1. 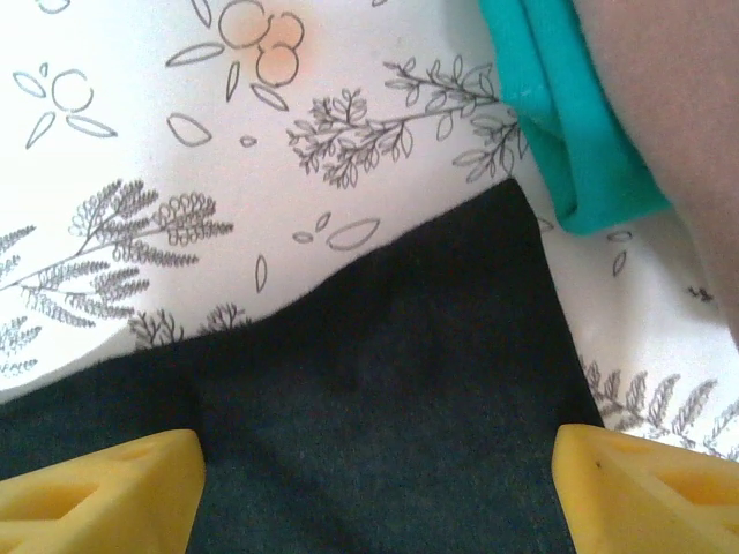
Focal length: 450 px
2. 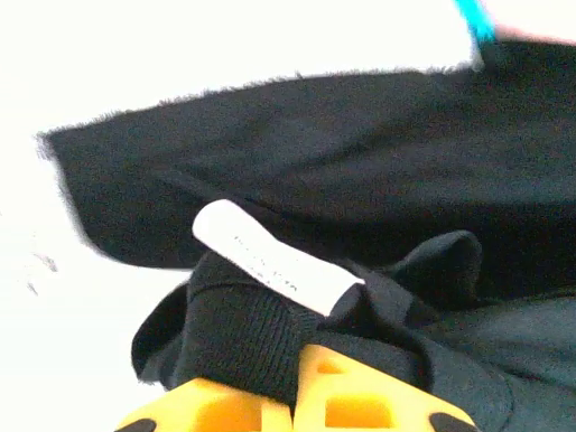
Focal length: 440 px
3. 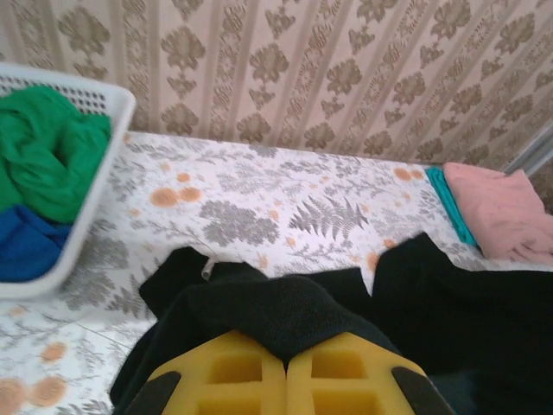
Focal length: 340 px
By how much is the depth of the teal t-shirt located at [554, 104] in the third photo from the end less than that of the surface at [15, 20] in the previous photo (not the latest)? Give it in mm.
308 millimetres.
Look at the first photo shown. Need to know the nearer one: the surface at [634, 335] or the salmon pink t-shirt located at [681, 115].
The salmon pink t-shirt located at [681, 115].
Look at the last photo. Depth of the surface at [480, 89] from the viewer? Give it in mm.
675 millimetres.
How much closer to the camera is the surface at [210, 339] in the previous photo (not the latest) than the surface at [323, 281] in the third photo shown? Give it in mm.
422 millimetres.
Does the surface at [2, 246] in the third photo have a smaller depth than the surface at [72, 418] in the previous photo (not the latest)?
No.
